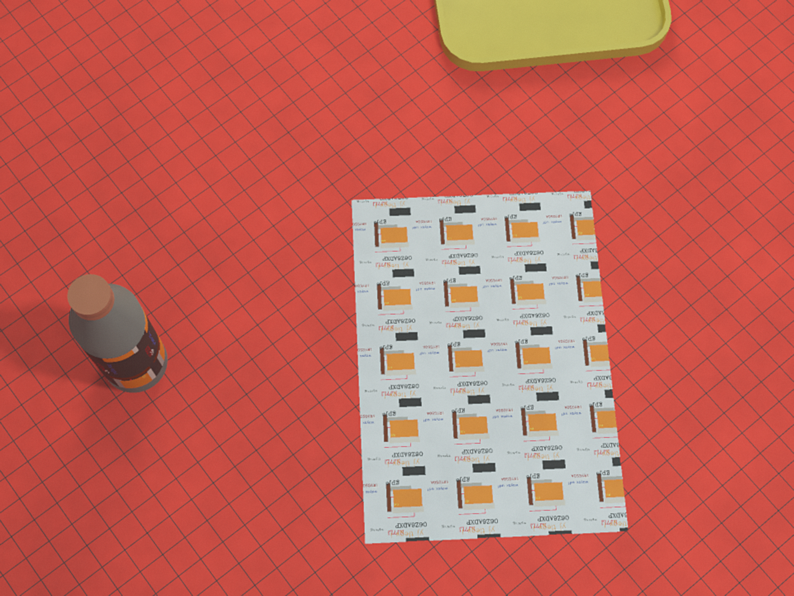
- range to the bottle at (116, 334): 86.1cm
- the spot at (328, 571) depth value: 93.6cm
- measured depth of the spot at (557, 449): 97.1cm
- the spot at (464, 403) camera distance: 98.2cm
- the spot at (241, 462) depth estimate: 96.4cm
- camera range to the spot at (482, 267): 102.2cm
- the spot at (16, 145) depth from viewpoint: 105.4cm
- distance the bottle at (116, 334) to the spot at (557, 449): 36.5cm
